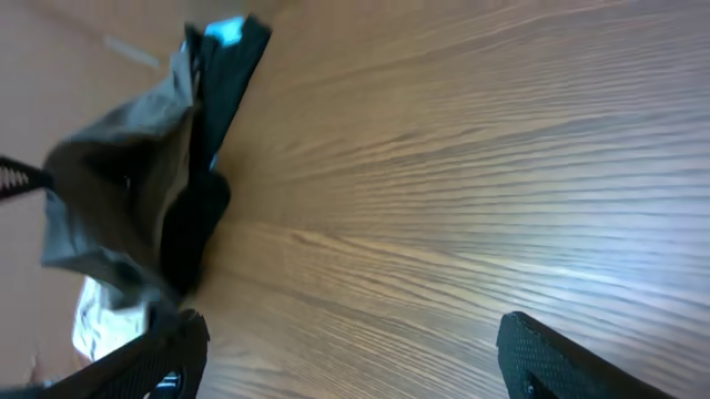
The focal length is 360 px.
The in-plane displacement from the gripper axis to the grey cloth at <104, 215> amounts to 29 centimetres to the left and 12 centimetres down.
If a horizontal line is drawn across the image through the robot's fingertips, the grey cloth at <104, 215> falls above it.
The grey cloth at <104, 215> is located 44 centimetres from the end effector's fingertips.
